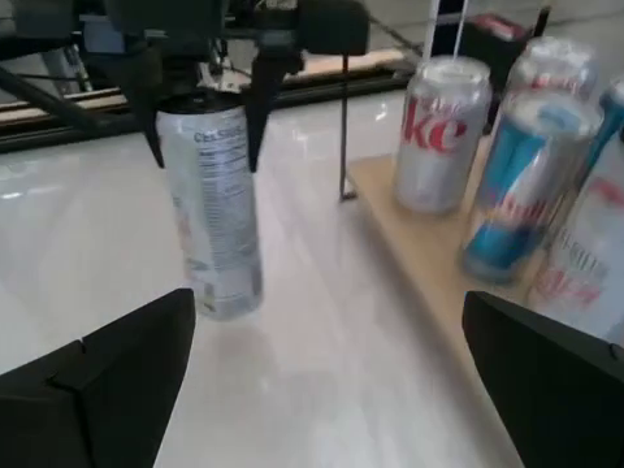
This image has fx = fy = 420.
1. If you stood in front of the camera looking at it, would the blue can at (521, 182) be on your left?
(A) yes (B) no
A
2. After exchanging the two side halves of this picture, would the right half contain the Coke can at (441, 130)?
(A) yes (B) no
B
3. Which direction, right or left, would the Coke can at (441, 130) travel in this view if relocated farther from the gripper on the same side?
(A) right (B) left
A
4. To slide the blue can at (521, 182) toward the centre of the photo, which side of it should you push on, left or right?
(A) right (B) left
A
